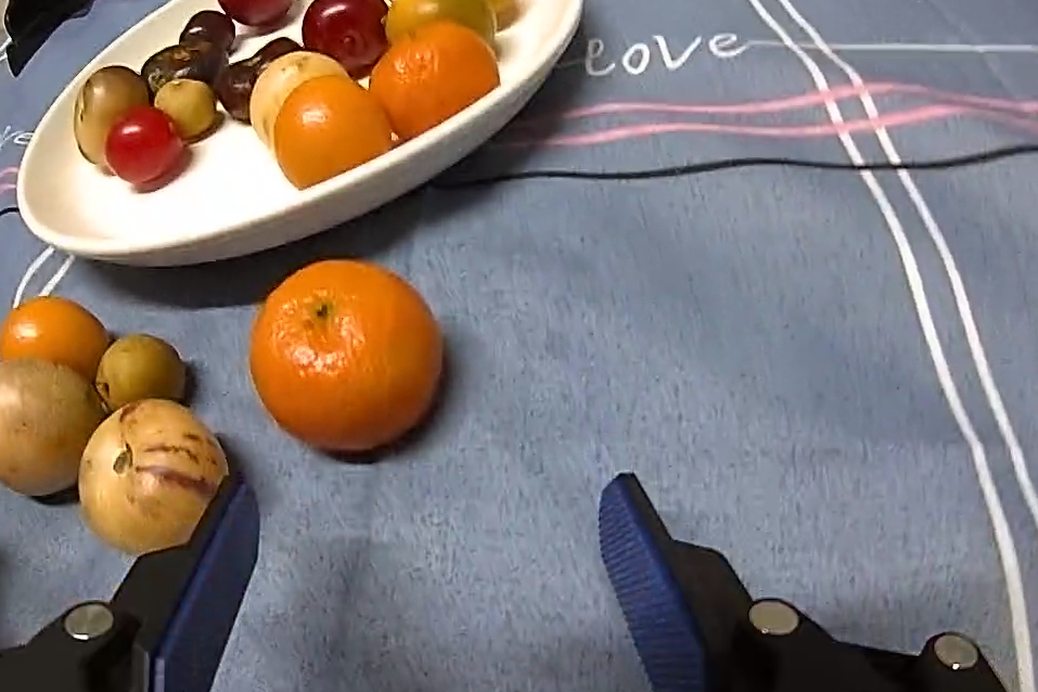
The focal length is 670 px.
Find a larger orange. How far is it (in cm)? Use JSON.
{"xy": [342, 342], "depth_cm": 14.1}
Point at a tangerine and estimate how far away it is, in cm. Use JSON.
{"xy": [330, 127], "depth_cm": 19.1}
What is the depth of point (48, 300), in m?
0.19
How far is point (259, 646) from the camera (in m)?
0.13
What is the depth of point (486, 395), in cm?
16.1
